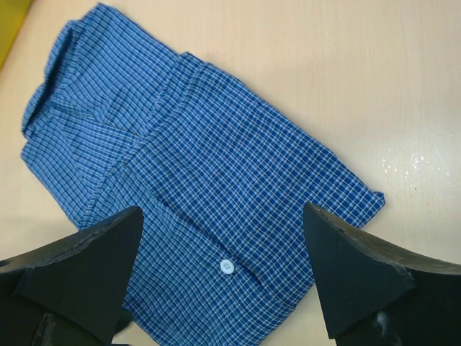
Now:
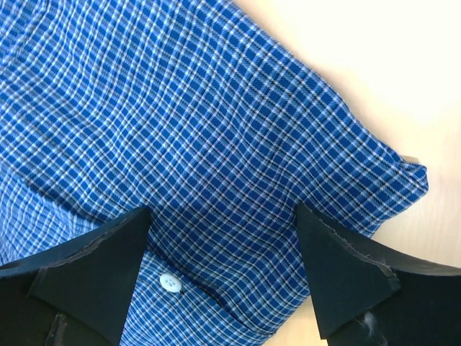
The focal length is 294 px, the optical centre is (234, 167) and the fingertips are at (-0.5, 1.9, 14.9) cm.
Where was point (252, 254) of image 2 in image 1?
[279, 248]
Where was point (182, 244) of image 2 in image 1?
[237, 239]
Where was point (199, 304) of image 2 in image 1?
[244, 282]
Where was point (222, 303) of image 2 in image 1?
[259, 282]
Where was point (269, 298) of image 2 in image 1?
[289, 279]
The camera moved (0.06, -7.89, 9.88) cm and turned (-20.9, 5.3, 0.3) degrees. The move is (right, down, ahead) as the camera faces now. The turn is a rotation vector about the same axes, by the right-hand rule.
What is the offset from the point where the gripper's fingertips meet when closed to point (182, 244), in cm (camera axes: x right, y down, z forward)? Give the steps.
In image 1: (237, 239)
Lens distortion: small
With the camera's turn undone = (237, 239) rotated by (20.9, -5.3, -0.3) degrees = (210, 130)
Shift in y = 130 - 244 = -114 px
Pixels from centre = 130 - 167 = -37 px
Depth = (focal length * move down - pixels from centre * move ahead) / shift = (294 * (-7.89) - (-37) * 9.88) / (-114) = (-2319.66 - (-365.56)) / (-114) = -1954.1 / (-114) = 17.1 cm
Right of the camera = (x - centre x) * depth / focal length = (182 - 234) * 17.1 / 294 = -3.0 cm
Down from the camera = (y - centre y) * depth / focal length = (244 - 167) * 17.1 / 294 = 4.5 cm
Offset = (right, down, depth) - fingertips = (-3.0, 4.5, 17.1) - (-0.5, 1.9, 14.9) = (-2.5, 2.6, 2.2) cm
Between the fingers? no
